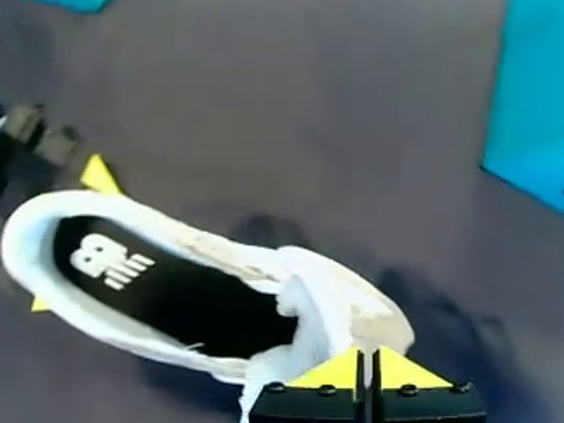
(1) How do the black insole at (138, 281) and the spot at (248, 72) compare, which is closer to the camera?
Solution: the black insole at (138, 281)
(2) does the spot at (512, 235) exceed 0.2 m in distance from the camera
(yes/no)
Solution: yes
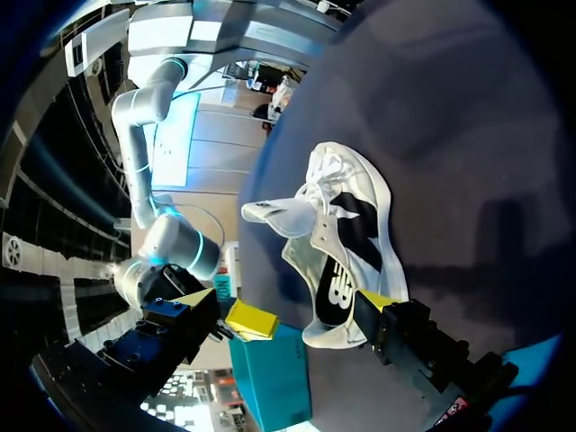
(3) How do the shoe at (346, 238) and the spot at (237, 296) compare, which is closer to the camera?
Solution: the shoe at (346, 238)
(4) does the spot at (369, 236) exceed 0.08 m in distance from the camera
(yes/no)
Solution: yes
